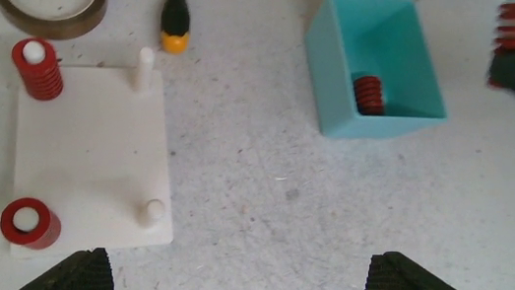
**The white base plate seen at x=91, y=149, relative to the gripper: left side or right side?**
left

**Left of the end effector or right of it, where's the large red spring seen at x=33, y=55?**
left

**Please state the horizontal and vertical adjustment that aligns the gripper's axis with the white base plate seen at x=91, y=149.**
left: 13cm; down: 7cm

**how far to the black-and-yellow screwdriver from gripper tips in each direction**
left: 7cm; up: 2cm; forward: 31cm

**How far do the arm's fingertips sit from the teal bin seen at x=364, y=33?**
around 42cm

